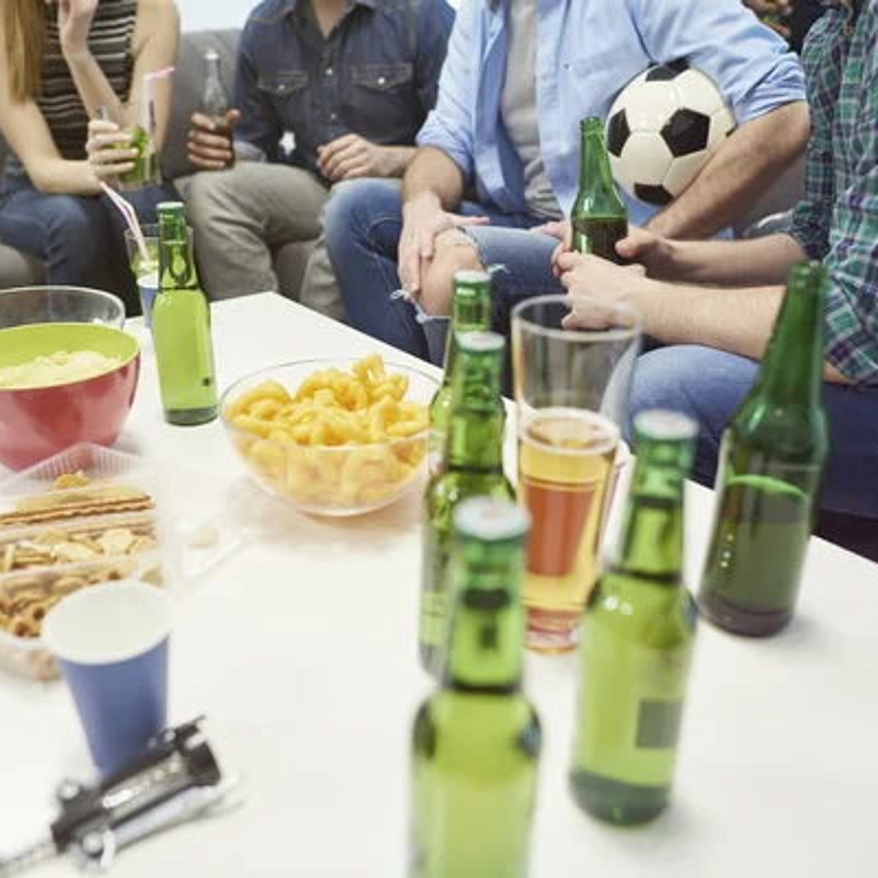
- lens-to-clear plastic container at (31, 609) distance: 855 mm
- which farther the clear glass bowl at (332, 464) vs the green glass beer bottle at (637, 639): the clear glass bowl
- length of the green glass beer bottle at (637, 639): 225 mm
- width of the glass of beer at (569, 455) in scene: 67 mm
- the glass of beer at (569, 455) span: 222 mm
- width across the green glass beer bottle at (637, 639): 58 mm
